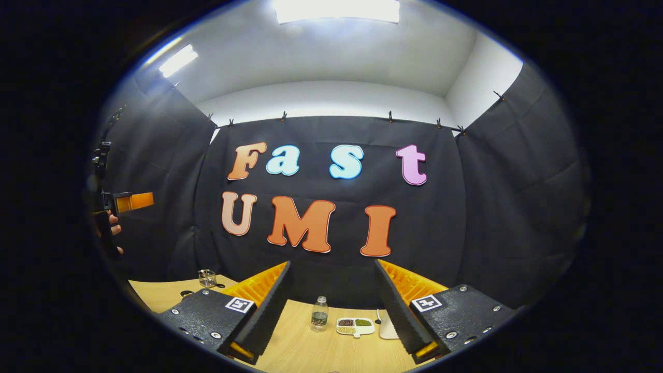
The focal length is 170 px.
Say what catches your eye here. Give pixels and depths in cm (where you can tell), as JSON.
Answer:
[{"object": "small glass jar", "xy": [207, 278]}, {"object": "white divided dish", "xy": [355, 326]}, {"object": "small plastic bottle", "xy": [319, 314], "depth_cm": 39.6}]

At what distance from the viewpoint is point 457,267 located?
526 millimetres

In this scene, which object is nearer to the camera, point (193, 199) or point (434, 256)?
point (434, 256)

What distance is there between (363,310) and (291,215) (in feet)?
2.023

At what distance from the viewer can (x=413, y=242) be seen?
0.598 m

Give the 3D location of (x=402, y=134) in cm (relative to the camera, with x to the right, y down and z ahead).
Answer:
(33.2, -29.9, 69.6)

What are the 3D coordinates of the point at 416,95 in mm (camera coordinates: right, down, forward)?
(901, -1156, 1313)

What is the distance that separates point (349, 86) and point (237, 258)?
1.851m

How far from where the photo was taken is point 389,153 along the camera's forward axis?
685mm

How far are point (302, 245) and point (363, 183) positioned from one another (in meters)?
0.391

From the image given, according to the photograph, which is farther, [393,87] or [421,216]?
[393,87]

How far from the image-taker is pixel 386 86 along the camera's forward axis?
53.48 inches

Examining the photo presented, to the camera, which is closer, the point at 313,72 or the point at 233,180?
the point at 233,180

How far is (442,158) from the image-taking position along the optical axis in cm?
65.0

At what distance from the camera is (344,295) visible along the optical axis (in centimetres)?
60.0

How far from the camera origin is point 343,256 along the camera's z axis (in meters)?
0.633

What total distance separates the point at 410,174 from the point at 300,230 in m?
0.541

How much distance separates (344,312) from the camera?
0.552 meters
